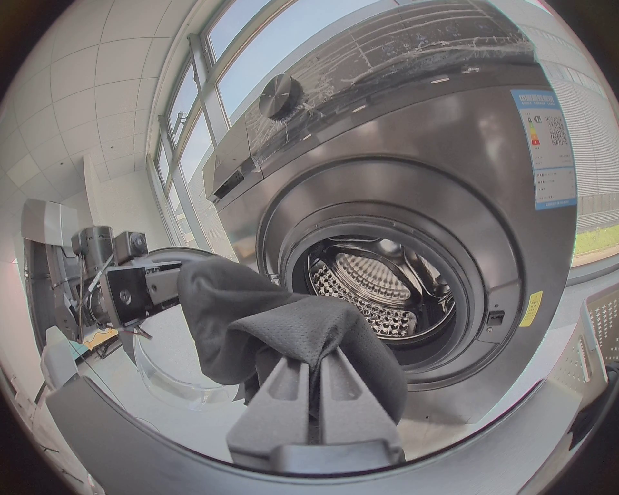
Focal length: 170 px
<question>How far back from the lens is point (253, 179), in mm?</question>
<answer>247 millimetres</answer>
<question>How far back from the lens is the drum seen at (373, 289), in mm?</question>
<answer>587 millimetres</answer>
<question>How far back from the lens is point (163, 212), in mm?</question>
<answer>2738 millimetres</answer>
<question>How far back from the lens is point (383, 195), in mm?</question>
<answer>166 millimetres</answer>
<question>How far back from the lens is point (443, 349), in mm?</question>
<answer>186 millimetres</answer>
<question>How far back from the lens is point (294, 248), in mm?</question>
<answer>270 millimetres</answer>
